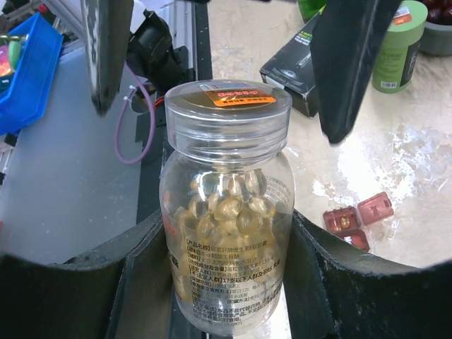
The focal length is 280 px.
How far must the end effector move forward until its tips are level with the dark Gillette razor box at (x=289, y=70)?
297 mm

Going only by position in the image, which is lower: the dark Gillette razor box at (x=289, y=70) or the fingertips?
the fingertips

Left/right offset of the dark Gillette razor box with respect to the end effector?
87 mm right

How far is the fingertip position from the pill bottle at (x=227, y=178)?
69 mm

